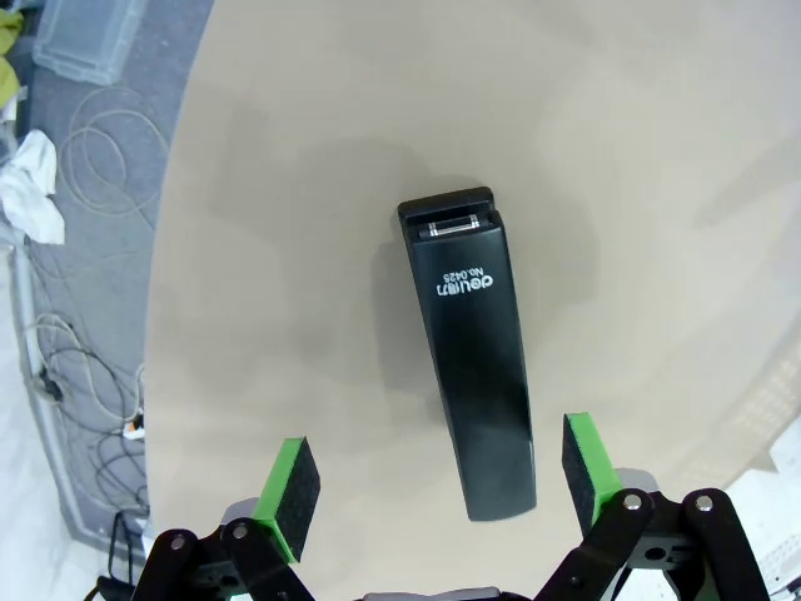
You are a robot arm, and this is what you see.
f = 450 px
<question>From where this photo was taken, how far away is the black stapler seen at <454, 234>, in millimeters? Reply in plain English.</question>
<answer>From the viewpoint of this photo, the black stapler seen at <454, 234> is 124 mm away.</answer>
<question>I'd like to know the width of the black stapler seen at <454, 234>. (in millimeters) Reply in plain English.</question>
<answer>The black stapler seen at <454, 234> is roughly 27 mm across.</answer>
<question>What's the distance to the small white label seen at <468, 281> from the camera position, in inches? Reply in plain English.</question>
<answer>From where the picture was taken, the small white label seen at <468, 281> is about 4.9 in away.</answer>
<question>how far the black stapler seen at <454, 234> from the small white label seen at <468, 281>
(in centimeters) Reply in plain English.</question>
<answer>distance from the black stapler seen at <454, 234> to the small white label seen at <468, 281> is roughly 1.3 cm</answer>
